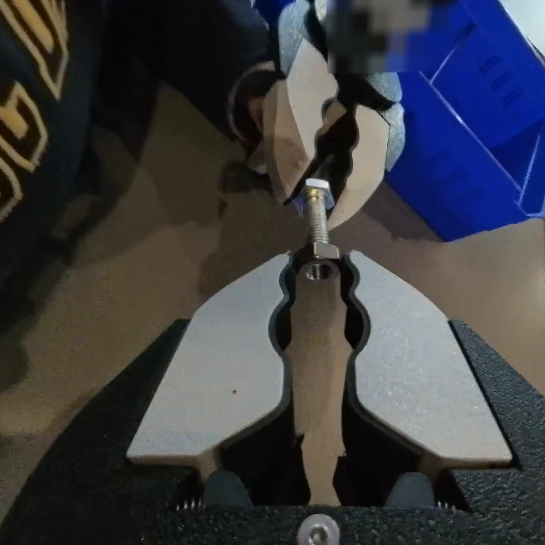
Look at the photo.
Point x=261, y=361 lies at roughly 0.081 m from the camera.
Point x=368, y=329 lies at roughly 0.087 m from the camera.
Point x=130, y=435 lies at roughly 0.068 m from the camera.
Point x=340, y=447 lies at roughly 0.264 m from the camera.
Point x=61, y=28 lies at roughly 0.155 m from the camera.
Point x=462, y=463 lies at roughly 0.056 m from the camera.
